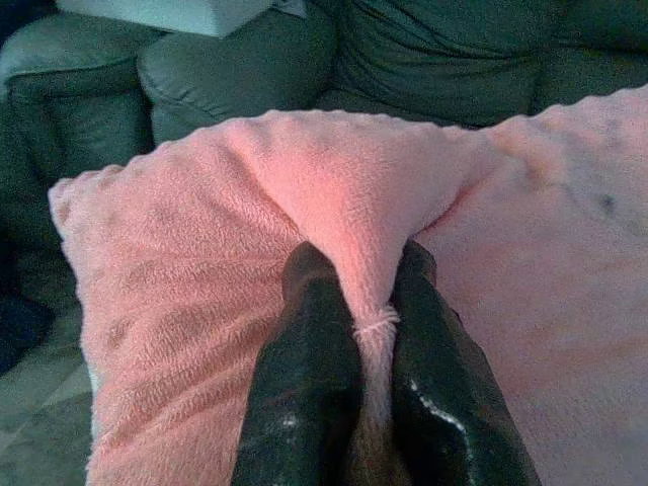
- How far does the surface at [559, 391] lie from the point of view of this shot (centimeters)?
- Approx. 8.7 centimeters.
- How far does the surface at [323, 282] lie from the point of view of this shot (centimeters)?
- Approx. 7.1 centimeters.
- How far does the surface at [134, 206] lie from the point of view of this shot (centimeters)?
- Approx. 13.2 centimeters.
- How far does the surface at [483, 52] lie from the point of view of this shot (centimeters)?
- Approx. 93.0 centimeters.
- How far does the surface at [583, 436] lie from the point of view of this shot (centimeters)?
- Approx. 8.2 centimeters.
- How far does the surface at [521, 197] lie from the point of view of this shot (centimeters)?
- Approx. 12.9 centimeters.
